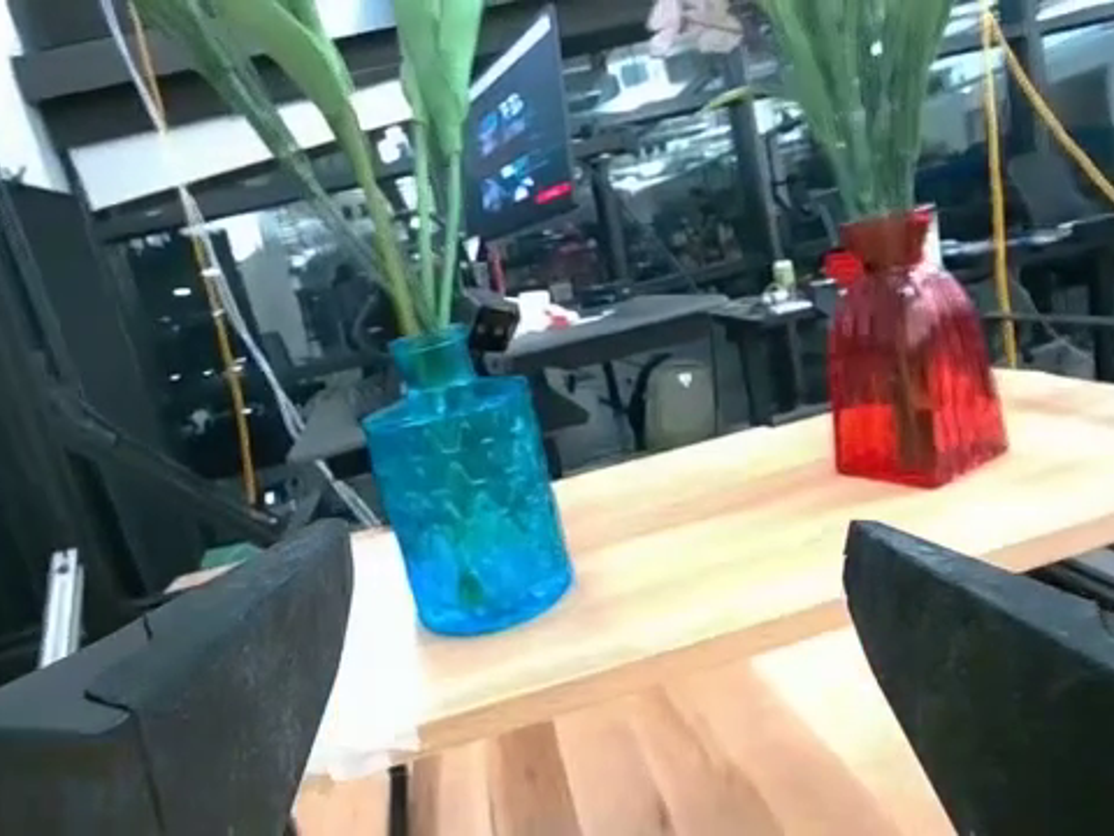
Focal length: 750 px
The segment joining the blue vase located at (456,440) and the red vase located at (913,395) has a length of 18.4 centimetres.
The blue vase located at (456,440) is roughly 6.0 centimetres across.
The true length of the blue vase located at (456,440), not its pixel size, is 10.9 centimetres.
